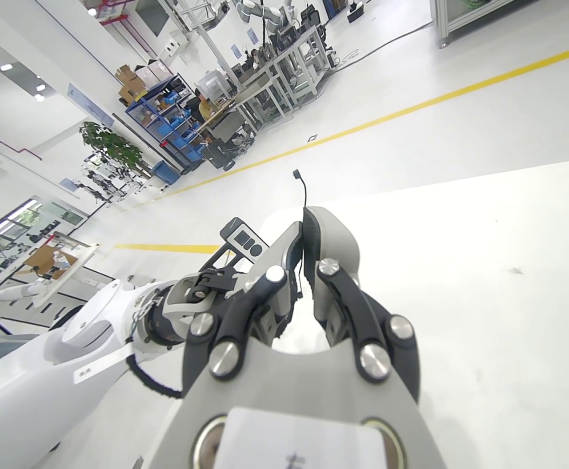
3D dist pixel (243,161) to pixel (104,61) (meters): 3.82
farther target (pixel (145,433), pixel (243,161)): pixel (243,161)
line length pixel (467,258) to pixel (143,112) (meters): 5.75
